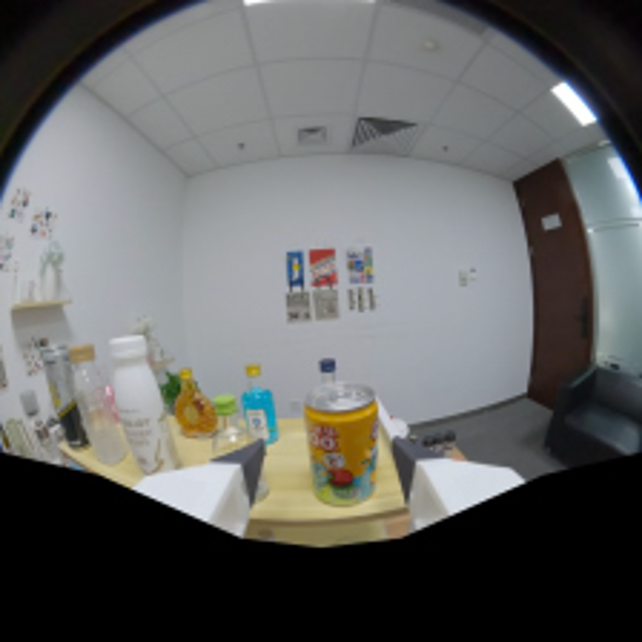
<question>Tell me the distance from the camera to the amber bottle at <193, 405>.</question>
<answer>It's roughly 0.28 m from the lens.</answer>
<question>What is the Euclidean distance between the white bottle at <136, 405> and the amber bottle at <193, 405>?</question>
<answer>I get 0.12 m.</answer>
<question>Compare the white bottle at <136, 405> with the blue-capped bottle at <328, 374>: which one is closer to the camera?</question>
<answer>It's the white bottle.</answer>
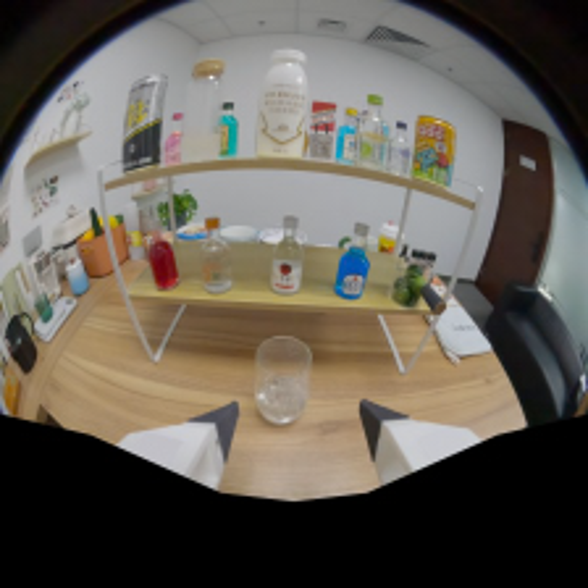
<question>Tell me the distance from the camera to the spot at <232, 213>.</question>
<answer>It's roughly 1.99 m from the lens.</answer>
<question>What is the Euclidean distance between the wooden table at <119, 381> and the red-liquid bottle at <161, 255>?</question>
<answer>I get 0.27 m.</answer>
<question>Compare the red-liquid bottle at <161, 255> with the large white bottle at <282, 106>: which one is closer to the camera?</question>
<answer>It's the large white bottle.</answer>
